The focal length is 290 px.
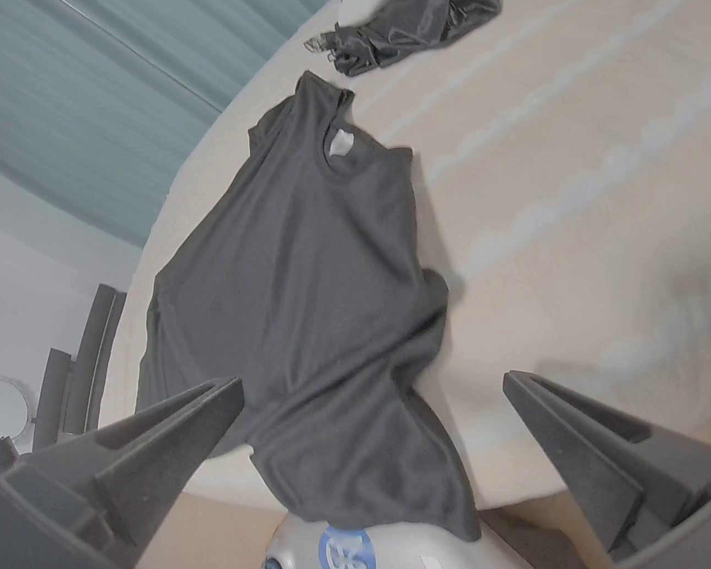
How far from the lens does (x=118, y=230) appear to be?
209.3cm

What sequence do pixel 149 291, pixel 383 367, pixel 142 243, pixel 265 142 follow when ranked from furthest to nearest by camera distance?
1. pixel 142 243
2. pixel 149 291
3. pixel 265 142
4. pixel 383 367

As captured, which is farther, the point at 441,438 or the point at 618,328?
the point at 441,438

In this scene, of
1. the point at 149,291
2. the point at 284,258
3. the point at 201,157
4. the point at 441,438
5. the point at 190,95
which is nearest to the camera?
the point at 441,438

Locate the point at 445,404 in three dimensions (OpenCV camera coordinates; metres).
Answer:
(0.042, 0.058, 0.130)

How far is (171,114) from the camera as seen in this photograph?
1.39 metres

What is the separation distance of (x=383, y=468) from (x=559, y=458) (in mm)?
94

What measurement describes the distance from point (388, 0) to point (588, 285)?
39.8 cm

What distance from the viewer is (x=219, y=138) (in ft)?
2.77

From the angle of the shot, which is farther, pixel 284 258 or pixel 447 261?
pixel 284 258

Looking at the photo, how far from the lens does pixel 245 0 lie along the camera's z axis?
3.089ft

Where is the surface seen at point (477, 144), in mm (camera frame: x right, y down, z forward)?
(81, -90, 164)

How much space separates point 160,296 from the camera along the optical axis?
52.4 cm

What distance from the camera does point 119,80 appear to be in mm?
1119

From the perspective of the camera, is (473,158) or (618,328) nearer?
(618,328)

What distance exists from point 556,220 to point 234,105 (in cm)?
130.7

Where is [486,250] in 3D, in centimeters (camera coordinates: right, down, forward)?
(6.9, -1.6, 14.1)

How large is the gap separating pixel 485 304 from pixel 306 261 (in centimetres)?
14.9

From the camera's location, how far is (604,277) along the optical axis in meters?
0.10

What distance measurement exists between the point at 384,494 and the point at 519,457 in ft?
0.22

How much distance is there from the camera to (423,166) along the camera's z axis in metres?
0.19

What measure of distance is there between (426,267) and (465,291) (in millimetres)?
29

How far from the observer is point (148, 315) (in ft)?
1.75
